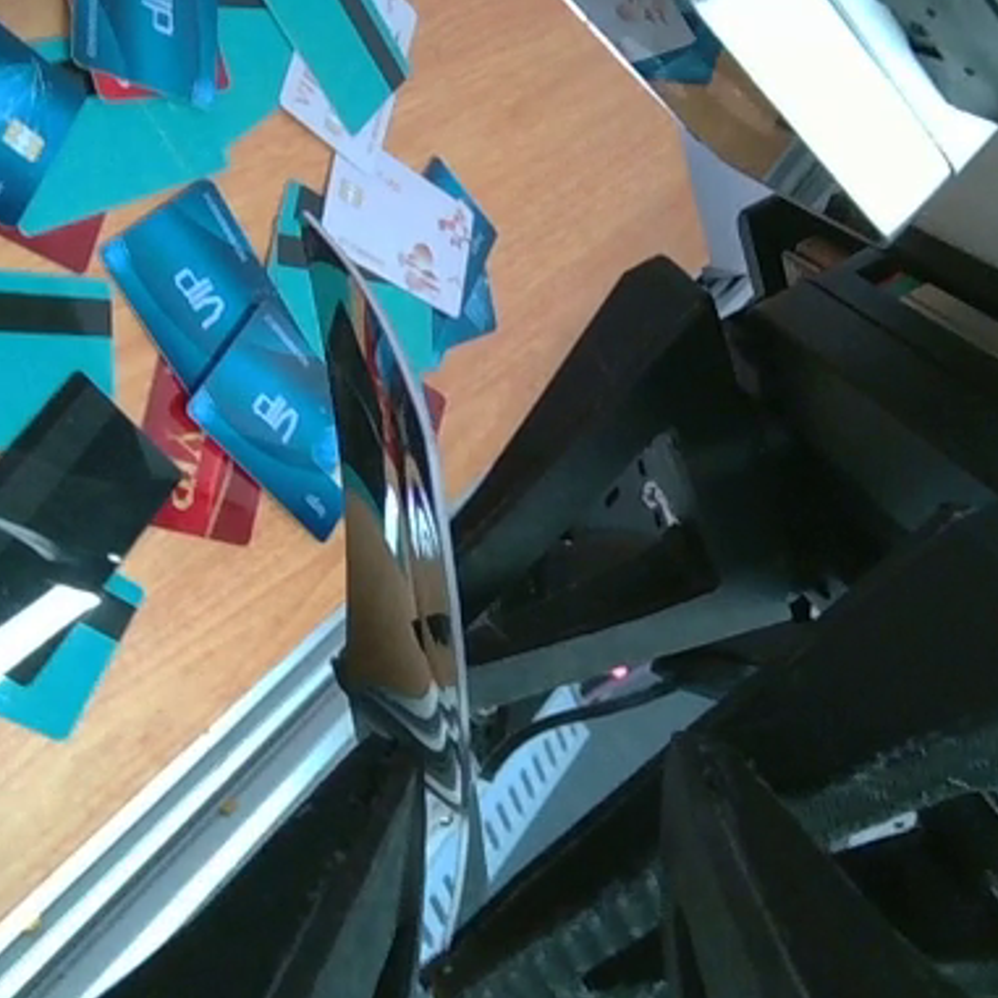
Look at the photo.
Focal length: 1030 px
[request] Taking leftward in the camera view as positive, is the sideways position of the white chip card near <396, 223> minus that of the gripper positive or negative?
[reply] positive
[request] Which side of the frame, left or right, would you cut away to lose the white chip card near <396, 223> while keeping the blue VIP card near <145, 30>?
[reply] right
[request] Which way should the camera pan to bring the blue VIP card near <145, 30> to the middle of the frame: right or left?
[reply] left
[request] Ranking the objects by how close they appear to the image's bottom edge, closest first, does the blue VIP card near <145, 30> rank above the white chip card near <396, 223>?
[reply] no
